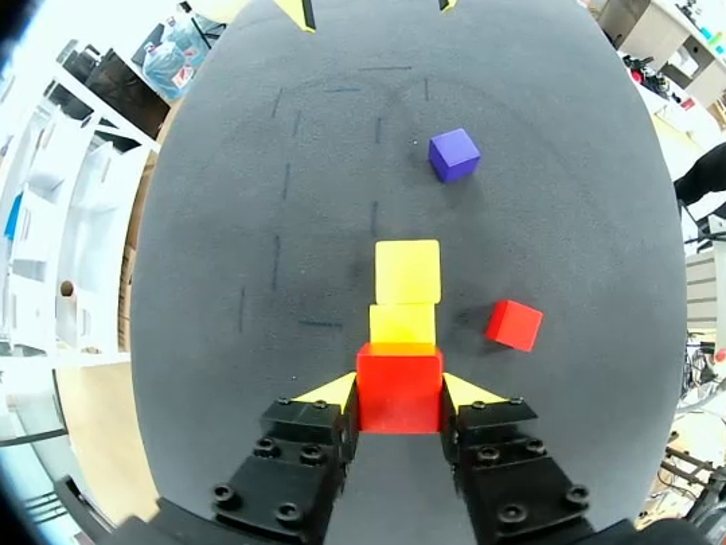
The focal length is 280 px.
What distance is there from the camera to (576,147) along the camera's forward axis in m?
0.212

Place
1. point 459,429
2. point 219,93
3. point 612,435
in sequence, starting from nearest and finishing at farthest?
1. point 459,429
2. point 612,435
3. point 219,93

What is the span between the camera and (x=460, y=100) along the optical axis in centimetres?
23.6

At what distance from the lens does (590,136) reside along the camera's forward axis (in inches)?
8.27

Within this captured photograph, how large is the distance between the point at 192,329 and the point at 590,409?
39.7cm

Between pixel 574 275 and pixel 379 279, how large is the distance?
7.43 inches

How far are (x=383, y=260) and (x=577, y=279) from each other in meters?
0.189

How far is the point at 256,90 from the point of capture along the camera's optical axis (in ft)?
0.909

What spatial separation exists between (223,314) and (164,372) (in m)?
0.119

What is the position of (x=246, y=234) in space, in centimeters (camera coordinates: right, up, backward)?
(-11.0, 3.5, -24.9)

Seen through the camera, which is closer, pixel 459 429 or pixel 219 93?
pixel 459 429

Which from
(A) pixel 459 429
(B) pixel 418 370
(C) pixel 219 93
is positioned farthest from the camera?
(C) pixel 219 93

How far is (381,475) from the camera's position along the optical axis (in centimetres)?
20.3

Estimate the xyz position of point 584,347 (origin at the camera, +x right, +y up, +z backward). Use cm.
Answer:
(19.4, -6.9, -18.9)

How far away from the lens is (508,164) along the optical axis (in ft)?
0.725

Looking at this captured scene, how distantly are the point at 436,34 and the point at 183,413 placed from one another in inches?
21.13

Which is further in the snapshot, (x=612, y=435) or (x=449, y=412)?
(x=612, y=435)

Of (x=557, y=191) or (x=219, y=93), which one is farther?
(x=219, y=93)

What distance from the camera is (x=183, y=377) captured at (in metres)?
0.243

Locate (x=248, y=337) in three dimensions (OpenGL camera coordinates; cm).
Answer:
(-10.4, -5.7, -23.6)

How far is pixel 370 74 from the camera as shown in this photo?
0.839 feet

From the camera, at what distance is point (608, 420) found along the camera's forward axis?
0.563 ft

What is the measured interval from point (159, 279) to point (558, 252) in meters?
0.407
